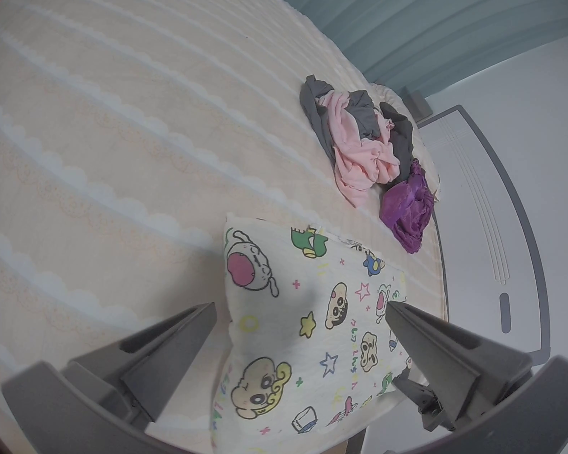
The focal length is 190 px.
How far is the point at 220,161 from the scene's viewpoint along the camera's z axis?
17.8cm

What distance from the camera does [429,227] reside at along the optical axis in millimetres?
716

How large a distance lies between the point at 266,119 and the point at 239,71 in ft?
0.316

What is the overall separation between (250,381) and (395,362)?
242 mm

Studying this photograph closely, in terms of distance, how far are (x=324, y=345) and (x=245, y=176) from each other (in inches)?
7.33

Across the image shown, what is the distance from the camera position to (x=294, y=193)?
232mm

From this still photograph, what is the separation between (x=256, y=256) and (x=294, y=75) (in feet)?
1.256

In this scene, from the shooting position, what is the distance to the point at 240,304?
12.3 cm

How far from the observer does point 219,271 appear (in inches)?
6.13

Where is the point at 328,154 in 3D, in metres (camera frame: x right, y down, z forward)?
(0.077, -0.128, 0.307)

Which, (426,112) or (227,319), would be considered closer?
(227,319)

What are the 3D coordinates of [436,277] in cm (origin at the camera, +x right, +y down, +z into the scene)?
(63.9, 22.4, 62.5)

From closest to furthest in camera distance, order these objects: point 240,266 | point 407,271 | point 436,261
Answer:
point 240,266 < point 407,271 < point 436,261

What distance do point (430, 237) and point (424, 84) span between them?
4.279ft

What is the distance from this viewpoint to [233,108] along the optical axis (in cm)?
20.3

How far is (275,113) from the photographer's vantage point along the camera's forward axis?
0.249 metres

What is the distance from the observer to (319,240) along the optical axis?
0.194 meters

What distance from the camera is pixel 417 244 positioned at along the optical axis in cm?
45.5

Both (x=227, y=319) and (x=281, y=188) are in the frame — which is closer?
(x=227, y=319)

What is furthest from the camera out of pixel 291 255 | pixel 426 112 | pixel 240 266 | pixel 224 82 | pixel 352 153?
pixel 426 112

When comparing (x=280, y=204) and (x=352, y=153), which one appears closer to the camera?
(x=280, y=204)

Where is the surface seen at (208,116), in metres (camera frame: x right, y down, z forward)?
(-0.085, -0.121, 0.179)

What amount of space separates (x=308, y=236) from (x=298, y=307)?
0.070 m
